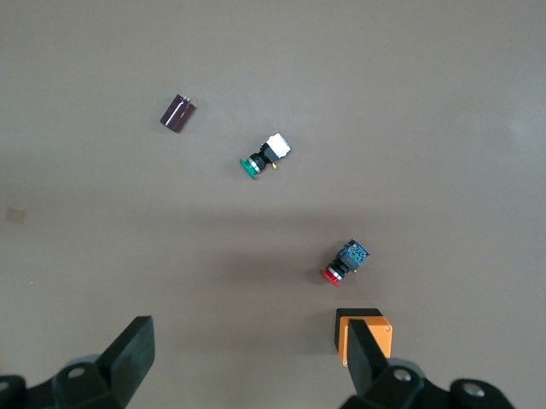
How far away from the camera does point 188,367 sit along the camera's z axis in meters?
0.586

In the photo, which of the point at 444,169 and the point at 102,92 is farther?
the point at 444,169

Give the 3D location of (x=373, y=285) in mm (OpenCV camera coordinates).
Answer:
(172, 139, 578)

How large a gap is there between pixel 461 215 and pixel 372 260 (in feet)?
0.563

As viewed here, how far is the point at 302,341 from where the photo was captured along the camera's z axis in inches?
23.12

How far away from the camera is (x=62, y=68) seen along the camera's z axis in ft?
1.669

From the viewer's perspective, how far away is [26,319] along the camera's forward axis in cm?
56.2

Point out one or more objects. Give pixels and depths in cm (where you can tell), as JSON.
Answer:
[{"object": "red-capped button", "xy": [345, 263], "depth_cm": 54.4}, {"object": "maroon cylinder", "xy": [180, 113], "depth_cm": 50.4}, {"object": "orange box", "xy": [381, 335]}, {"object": "green-capped button", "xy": [263, 157], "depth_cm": 51.7}]

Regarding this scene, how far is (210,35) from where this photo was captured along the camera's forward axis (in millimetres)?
510

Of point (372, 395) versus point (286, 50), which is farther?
point (286, 50)

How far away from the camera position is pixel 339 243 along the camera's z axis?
0.565 metres

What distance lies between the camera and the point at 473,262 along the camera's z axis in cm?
57.9

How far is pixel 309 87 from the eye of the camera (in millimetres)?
527

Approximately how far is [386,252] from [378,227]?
0.153 feet

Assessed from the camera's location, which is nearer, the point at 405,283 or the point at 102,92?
the point at 102,92

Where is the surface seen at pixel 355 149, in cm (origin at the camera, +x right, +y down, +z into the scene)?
(13.2, -9.3, 54.3)

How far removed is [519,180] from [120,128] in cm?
67.3

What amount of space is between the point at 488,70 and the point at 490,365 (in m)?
0.526
